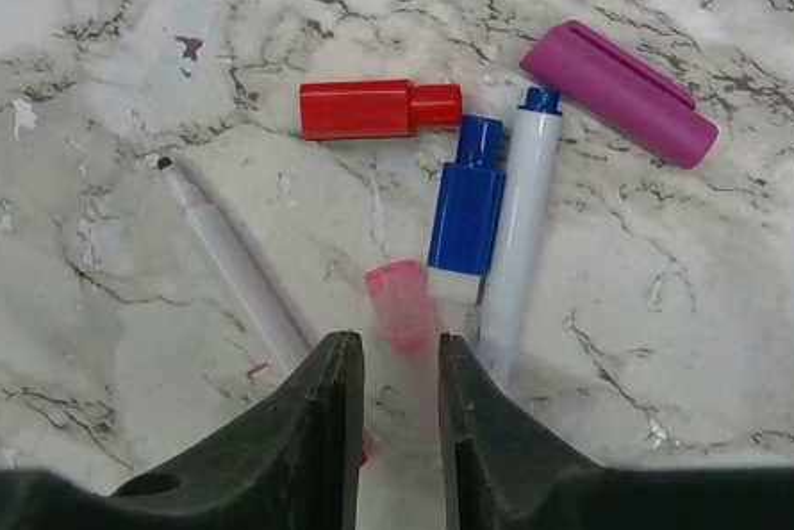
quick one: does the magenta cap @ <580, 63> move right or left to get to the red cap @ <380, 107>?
left
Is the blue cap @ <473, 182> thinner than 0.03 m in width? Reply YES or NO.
YES
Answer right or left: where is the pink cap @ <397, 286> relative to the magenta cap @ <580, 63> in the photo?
left
